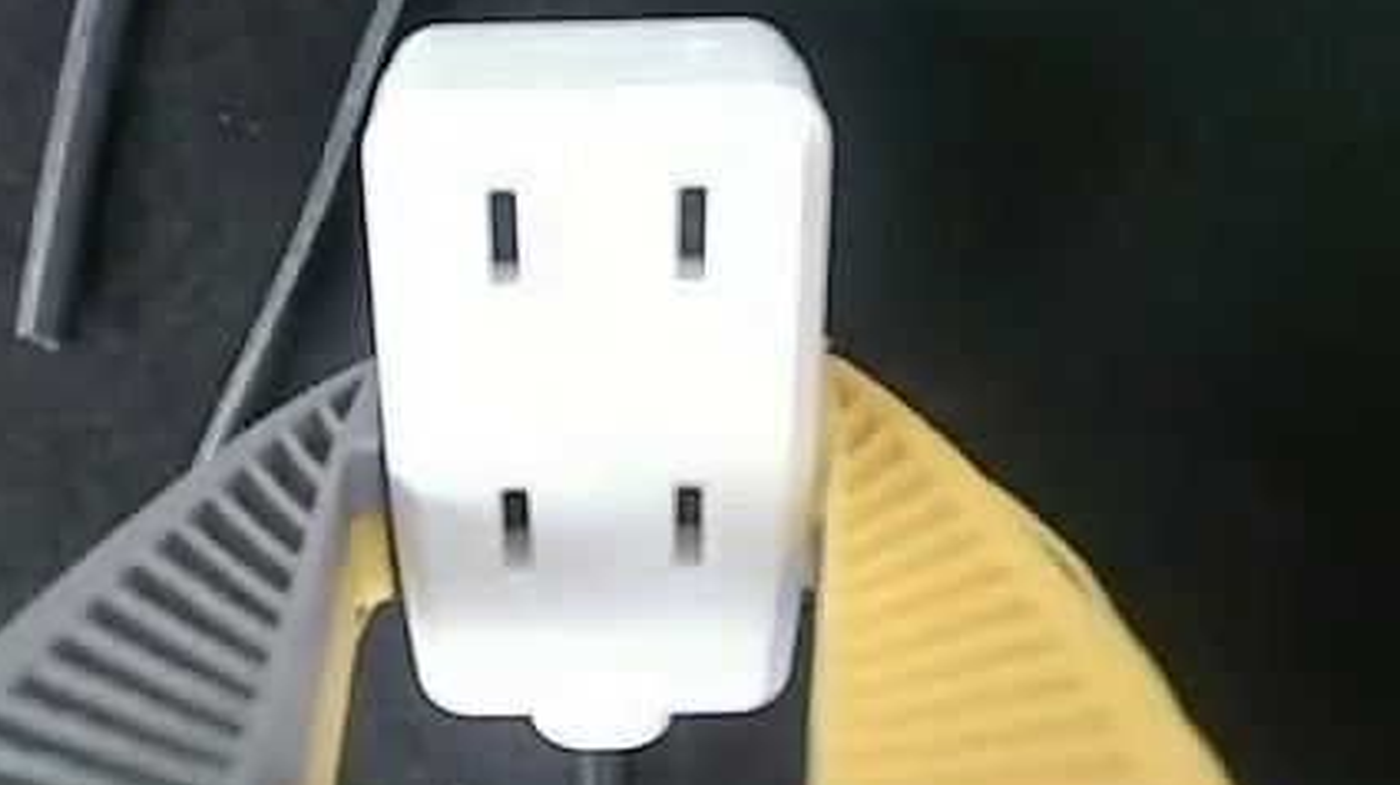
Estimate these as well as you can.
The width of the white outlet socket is 3 cm.
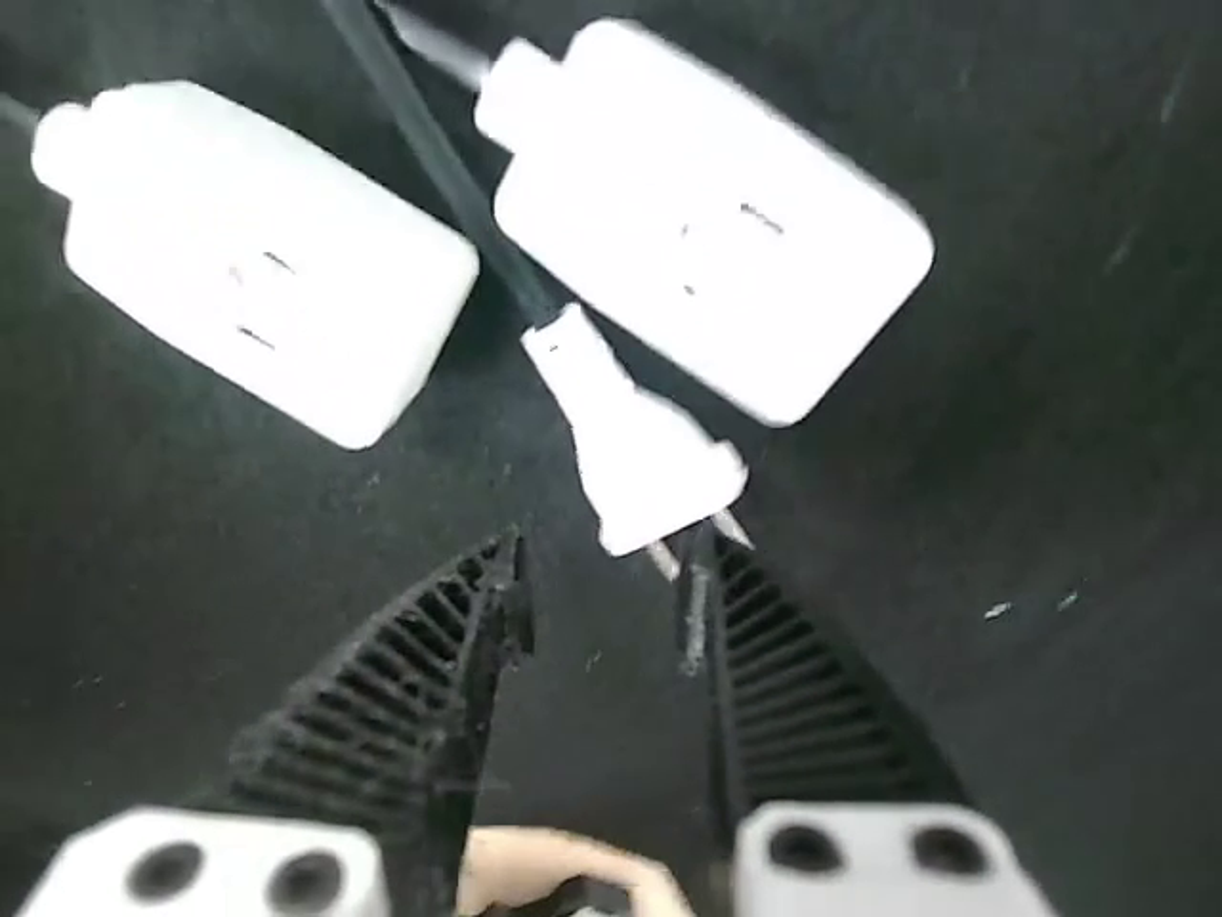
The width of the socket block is 3 cm.
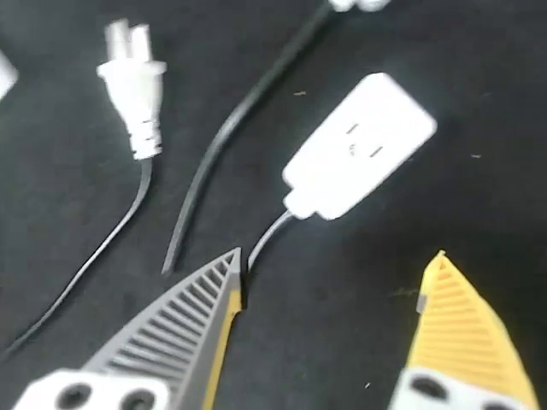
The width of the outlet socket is 3 cm.
